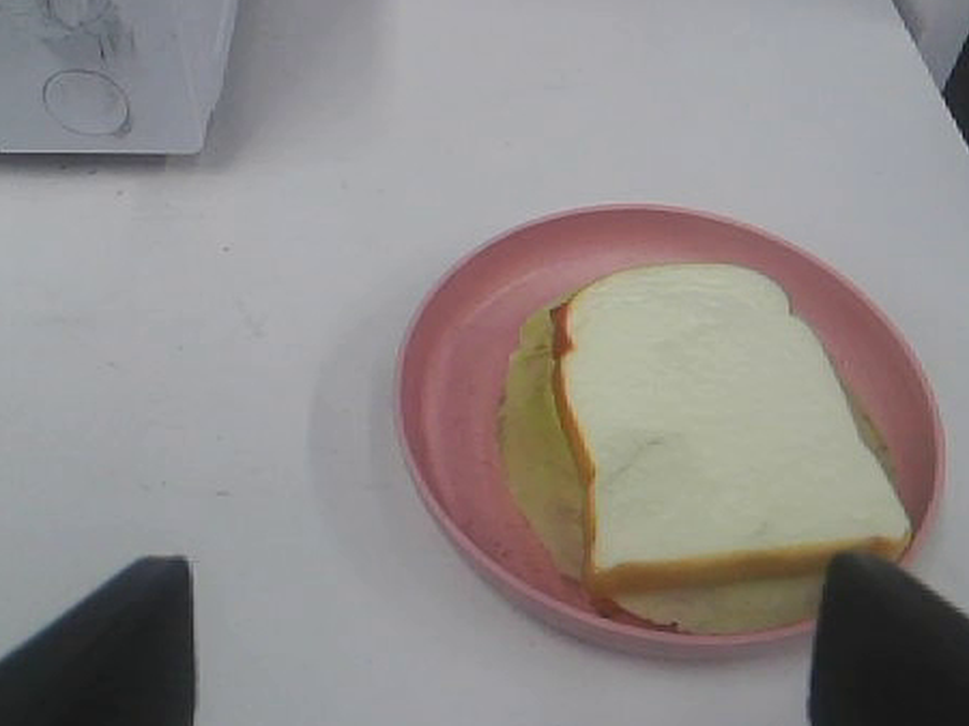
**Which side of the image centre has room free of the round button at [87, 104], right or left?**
right

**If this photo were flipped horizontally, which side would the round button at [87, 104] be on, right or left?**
right

